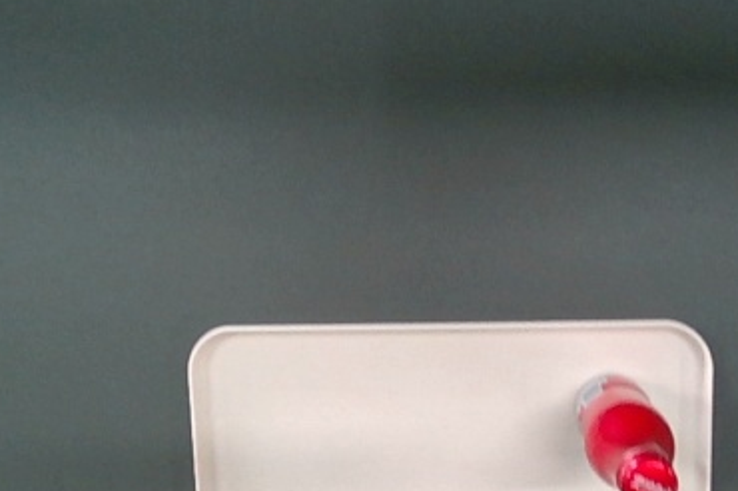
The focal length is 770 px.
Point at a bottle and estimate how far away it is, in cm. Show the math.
Location: (631, 446)
Opposite edges: (594, 470), (661, 417)
Apparent size = √((661 - 594)² + (470 - 417)²) = 85 px
Physical size ≈ 4.7 cm
Depth = focal length × physical size / apparent size = 770 × 4.7 / 85 = 42.6 cm
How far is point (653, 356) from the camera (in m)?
0.539
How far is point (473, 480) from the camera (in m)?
0.556
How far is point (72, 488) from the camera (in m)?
0.576
